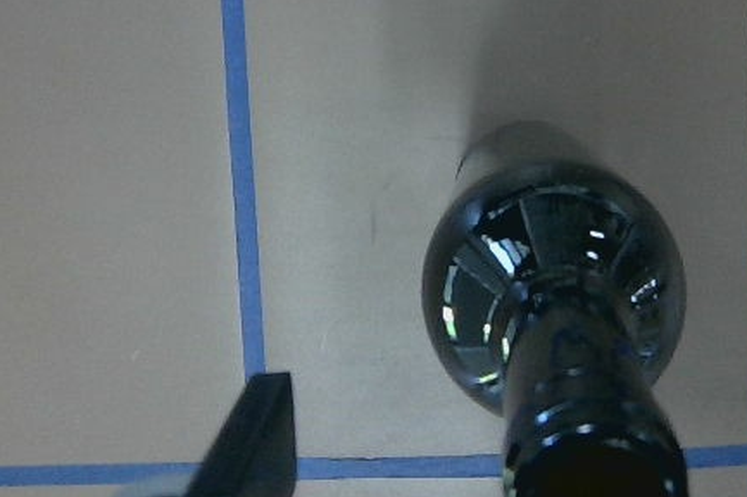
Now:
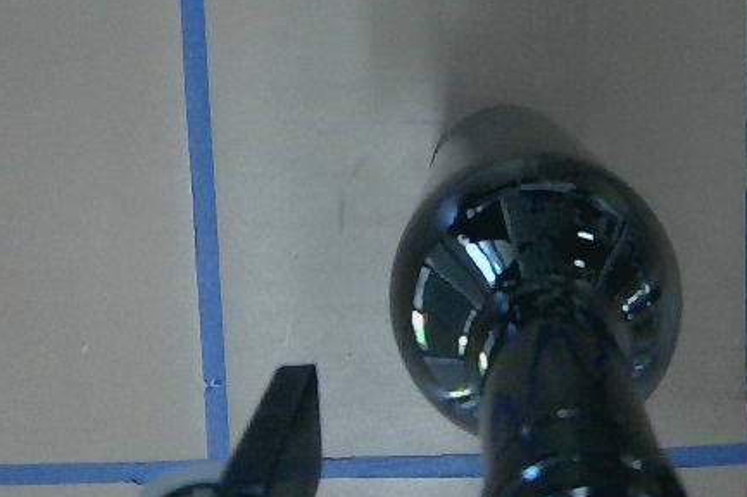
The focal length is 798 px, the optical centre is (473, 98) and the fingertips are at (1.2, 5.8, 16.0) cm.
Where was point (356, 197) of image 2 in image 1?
[387, 209]
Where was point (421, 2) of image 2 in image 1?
[447, 26]
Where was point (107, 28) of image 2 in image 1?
[154, 56]
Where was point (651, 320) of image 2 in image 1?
[657, 311]
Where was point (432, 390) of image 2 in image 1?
[462, 377]
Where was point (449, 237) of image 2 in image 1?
[474, 237]
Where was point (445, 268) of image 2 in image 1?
[471, 264]
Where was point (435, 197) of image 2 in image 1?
[460, 203]
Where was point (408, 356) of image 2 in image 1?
[440, 347]
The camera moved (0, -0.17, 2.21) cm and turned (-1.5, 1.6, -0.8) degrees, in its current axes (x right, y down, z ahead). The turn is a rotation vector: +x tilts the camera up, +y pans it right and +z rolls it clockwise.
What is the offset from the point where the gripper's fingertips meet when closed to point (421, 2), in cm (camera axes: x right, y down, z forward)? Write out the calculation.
In image 1: (447, 26)
Lens distortion: small
Corrected for the turn = (447, 26) rotated by (1.5, -1.6, 0.8) degrees = (426, 4)
Shift in x = 426 - 421 = 5 px, too small to triangulate
Depth: about 33.7 cm
Right of the camera = (x - centre x) * depth / focal length = (421 - 473) * 33.7 / 798 = -2.2 cm
Down from the camera = (y - centre y) * depth / focal length = (2 - 98) * 33.7 / 798 = -4.1 cm
From the fingertips = (right, down, depth) - fingertips = (-2.2, -4.1, 33.7) - (1.2, 5.8, 16.0) = (-3.4, -9.9, 17.7) cm
Would closing now pinch that exact spot? no
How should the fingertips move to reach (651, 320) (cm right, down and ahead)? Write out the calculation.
In image 1: (657, 311)
Lens distortion: small
Corrected for the turn = (657, 311) rotated by (1.5, -1.6, 0.8) degrees = (630, 290)
Shift in y = 290 - 320 = -30 px
Pixels from centre = 290 - 98 = 192 px
Depth = (focal length * move down - pixels from centre * move ahead) / shift = (798 * (-0.17) - 192 * 2.21) / (-30) = (-135.66 - 424.32) / (-30) = -559.98 / (-30) = 18.7 cm
Right of the camera = (x - centre x) * depth / focal length = (651 - 473) * 18.7 / 798 = 4.2 cm
Down from the camera = (y - centre y) * depth / focal length = (320 - 98) * 18.7 / 798 = 5.2 cm
From the fingertips = (right, down, depth) - fingertips = (4.2, 5.2, 18.7) - (1.2, 5.8, 16.0) = (3.0, -0.6, 2.7) cm
Would closing now pinch that exact spot? no
